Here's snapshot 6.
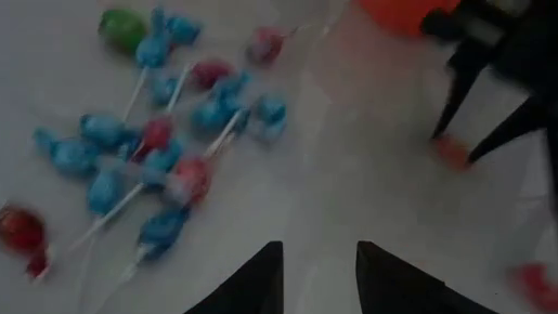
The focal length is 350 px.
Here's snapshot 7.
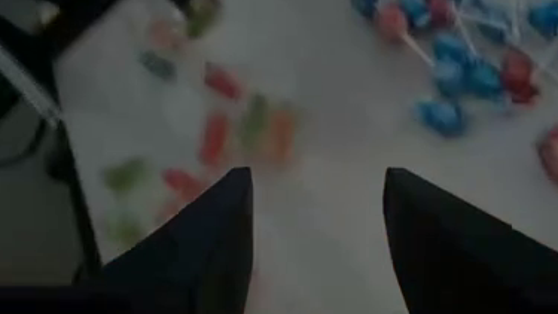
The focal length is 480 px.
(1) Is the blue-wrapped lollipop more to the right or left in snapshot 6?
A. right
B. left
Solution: B
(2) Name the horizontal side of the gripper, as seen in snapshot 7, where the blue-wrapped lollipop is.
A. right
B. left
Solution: A
